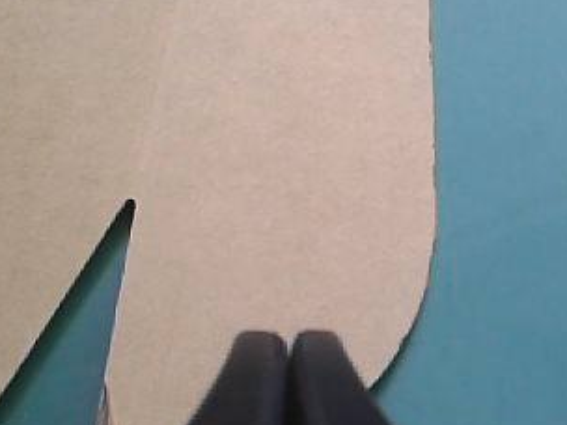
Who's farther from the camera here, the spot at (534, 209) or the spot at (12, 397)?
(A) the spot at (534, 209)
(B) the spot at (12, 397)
(A) the spot at (534, 209)

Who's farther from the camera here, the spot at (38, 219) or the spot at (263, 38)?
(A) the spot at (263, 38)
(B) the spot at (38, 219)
(A) the spot at (263, 38)

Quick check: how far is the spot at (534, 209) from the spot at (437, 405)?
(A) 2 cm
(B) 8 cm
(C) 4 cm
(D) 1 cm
(B) 8 cm

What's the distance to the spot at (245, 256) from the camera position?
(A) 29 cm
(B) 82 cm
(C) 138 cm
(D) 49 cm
(A) 29 cm

